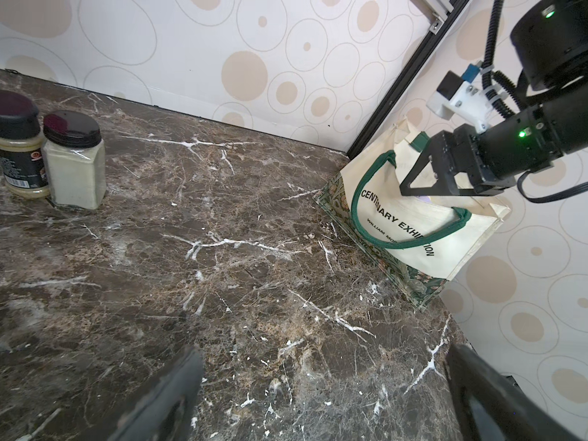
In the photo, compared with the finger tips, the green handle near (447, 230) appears higher.
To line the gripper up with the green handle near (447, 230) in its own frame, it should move 20.1 centimetres to the right and 10.5 centimetres down.
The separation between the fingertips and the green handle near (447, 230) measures 36.3 centimetres.
